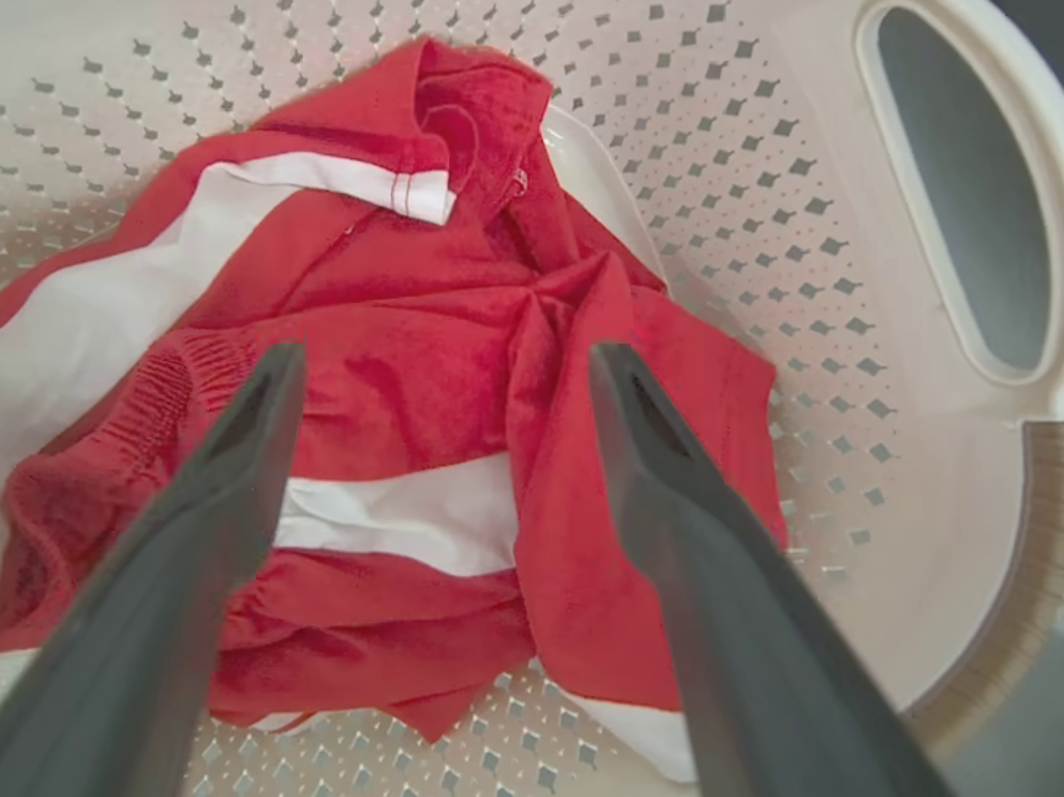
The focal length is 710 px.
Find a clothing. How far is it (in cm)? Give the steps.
Position in the image: (362, 230)
Endpoints: (346, 706), (353, 77)
Apparent size = sqrt((353 - 346)^2 + (706 - 77)^2) = 629 px
Actual size ≈ 20.1 cm
Distance from the camera = focal length * actual size / apparent size = 710 * 20.1 / 629 = 22.7 cm
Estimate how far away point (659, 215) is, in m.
0.251
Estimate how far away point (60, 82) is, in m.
0.195
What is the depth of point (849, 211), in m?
0.185
